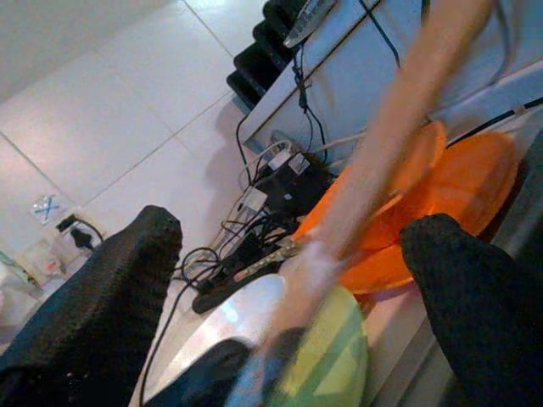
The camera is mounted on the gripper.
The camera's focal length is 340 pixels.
<question>Can you tell how far point 356,301 is from the camera in centimeters? Number only.</question>
<answer>30</answer>
<question>Which is farther out, point 144,128 or point 18,289?</question>
<answer>point 144,128</answer>
<question>Of point 47,165 and point 454,340, which is a longer way from the camera?</question>
<answer>point 47,165</answer>
<question>Measure the straight-line distance from point 18,289 to point 454,340. Measure in centimeters. Number only.</question>
<answer>86</answer>
<question>Estimate the distance from the camera to point 76,242. Measure in centimeters. Number only.</question>
<answer>74</answer>
